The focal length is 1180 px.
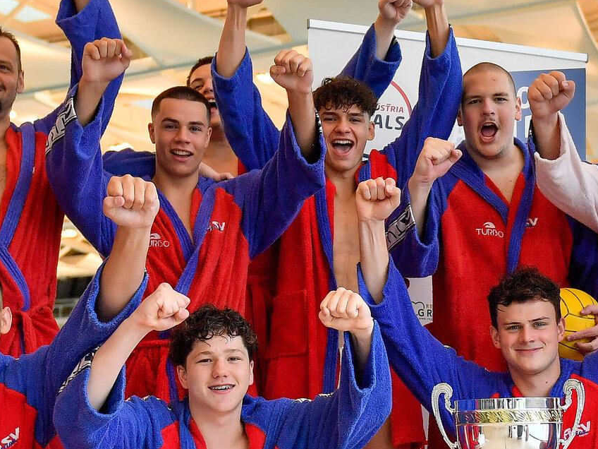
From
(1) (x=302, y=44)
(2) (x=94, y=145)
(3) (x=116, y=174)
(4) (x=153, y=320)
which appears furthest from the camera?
(1) (x=302, y=44)

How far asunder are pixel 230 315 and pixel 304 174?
2.35 feet

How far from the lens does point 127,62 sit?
4.20 metres

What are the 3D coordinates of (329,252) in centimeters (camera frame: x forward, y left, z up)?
(429, -11, -10)

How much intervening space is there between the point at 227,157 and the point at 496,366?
174 cm

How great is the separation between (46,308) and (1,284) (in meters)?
0.26

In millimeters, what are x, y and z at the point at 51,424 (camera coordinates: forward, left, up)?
(3666, 737, -603)

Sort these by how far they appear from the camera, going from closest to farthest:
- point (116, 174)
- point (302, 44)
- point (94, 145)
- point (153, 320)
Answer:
point (153, 320) → point (94, 145) → point (116, 174) → point (302, 44)

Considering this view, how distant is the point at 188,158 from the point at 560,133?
1341 mm

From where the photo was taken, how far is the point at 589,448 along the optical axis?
11.6 feet

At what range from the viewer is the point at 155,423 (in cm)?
350

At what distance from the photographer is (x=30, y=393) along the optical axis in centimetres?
365

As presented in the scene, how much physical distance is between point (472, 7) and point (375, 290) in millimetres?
10964

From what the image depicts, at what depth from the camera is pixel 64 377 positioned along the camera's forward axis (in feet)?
11.8

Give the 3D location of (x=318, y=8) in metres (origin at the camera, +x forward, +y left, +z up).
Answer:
(13.88, -0.24, 2.53)

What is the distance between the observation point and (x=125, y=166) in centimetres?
481

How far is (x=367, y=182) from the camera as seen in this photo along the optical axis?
341 cm

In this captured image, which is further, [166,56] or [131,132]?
[131,132]

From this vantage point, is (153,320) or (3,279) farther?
(3,279)

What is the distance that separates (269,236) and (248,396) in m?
0.70

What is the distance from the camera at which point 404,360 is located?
3.71 m

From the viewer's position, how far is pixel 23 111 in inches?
819
